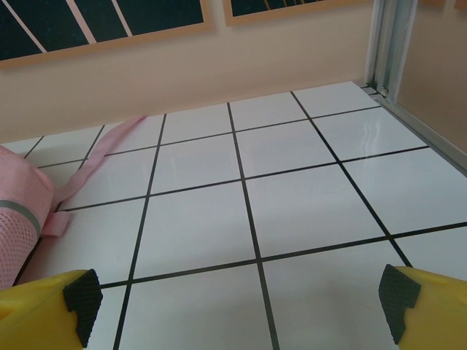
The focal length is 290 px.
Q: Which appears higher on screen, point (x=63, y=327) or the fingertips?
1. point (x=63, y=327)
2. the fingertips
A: 2
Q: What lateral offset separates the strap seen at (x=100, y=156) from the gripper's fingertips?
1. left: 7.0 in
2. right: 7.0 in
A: 1
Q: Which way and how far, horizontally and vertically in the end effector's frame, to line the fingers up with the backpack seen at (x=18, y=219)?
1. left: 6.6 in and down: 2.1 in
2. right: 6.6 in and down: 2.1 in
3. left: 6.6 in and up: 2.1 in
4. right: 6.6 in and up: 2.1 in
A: 1
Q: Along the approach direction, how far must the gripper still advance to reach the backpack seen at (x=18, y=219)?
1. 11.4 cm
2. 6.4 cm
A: 1
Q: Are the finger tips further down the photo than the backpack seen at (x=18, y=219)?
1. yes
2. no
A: 1
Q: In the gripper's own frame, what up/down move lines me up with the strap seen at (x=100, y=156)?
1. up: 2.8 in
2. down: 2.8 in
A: 2
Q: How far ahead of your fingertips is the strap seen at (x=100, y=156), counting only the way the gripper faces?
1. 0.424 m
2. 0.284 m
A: 2
